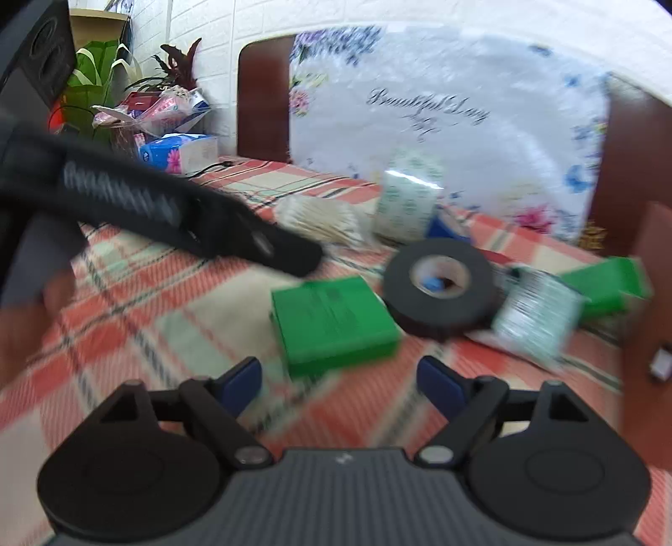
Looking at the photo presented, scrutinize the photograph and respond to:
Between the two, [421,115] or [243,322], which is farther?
[421,115]

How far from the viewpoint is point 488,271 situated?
0.175 m

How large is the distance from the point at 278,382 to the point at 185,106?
0.603 meters

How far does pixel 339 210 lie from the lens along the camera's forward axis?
0.904 feet

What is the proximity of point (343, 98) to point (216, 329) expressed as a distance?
0.372 metres

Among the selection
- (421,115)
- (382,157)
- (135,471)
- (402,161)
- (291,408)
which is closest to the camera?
(135,471)

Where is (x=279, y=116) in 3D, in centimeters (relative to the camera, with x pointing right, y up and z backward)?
(-10.6, 29.1, -46.1)

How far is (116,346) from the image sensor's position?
0.150 metres

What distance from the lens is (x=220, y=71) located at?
0.493 meters

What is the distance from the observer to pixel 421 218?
0.218 m

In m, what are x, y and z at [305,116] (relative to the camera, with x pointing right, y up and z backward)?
(-0.058, 0.269, -0.434)

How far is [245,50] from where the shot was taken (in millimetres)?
434

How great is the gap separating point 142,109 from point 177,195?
598 millimetres

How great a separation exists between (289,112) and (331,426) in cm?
47.9

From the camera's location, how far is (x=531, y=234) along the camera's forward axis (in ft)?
0.963

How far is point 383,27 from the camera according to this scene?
304 millimetres

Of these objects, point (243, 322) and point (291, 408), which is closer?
point (291, 408)

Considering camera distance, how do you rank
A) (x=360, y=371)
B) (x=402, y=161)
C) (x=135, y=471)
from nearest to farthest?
(x=135, y=471) < (x=360, y=371) < (x=402, y=161)

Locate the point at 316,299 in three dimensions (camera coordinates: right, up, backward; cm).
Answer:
(-1.4, -0.6, -16.9)

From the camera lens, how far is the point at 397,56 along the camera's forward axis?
0.315 metres

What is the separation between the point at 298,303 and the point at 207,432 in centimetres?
10.7

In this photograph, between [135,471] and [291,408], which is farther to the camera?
[291,408]

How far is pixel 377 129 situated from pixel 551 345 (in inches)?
13.78
